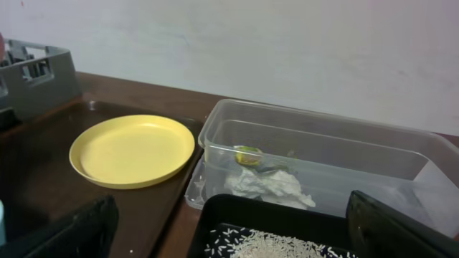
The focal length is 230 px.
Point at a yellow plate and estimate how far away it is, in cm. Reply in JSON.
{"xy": [131, 151], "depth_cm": 37.9}
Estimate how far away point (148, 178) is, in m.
0.328
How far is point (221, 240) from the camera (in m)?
0.262
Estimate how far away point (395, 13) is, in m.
0.457
